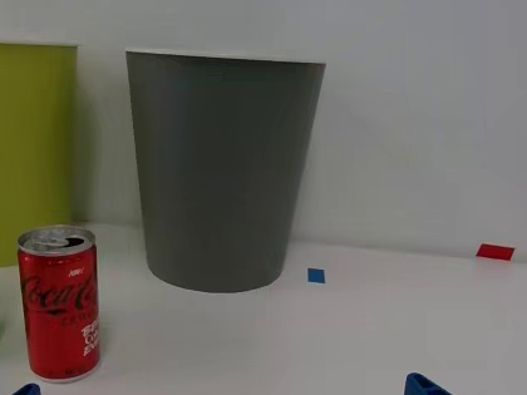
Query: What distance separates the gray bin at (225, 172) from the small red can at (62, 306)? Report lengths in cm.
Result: 19.7 cm
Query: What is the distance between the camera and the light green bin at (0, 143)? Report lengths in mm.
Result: 476 mm
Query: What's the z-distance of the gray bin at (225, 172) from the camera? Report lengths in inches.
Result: 17.9 in
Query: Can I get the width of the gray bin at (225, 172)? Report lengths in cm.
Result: 17.1 cm
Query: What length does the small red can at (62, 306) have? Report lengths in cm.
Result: 11.2 cm
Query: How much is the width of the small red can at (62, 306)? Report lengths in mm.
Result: 50 mm
